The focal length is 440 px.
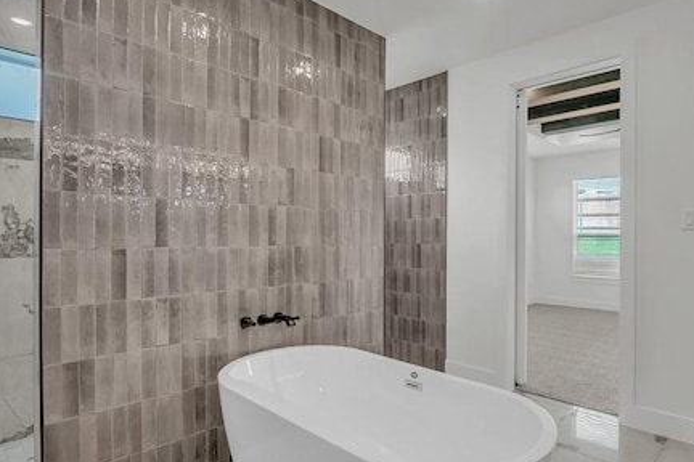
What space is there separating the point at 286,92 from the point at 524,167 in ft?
6.05

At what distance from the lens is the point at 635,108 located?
96.6 inches

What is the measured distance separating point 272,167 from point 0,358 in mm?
1790

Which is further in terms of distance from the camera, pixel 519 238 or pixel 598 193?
pixel 598 193

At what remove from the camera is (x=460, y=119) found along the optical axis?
3.49 metres

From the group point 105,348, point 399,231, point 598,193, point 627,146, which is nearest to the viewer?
point 105,348

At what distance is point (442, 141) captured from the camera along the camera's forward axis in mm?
3624

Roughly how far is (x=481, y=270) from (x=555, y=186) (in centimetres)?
449

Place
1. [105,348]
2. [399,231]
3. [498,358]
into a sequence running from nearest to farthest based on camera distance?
[105,348]
[498,358]
[399,231]

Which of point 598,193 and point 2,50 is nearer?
point 2,50

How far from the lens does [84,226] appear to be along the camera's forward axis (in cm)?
196

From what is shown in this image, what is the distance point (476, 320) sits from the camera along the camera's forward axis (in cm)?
332

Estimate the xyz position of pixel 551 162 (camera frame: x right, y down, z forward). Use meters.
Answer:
(3.46, -1.15, 6.96)

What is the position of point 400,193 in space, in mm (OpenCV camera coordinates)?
(514, -341, 3968)

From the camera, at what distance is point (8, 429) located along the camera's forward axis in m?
2.68

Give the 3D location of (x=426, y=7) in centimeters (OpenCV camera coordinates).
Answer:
(50, -136, 266)

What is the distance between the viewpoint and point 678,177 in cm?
228

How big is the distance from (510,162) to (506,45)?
33.1 inches

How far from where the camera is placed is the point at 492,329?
3209mm

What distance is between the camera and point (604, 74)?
331 cm

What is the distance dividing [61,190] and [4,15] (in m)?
1.50

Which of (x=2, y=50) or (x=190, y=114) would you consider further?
(x=2, y=50)

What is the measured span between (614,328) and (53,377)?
213 inches
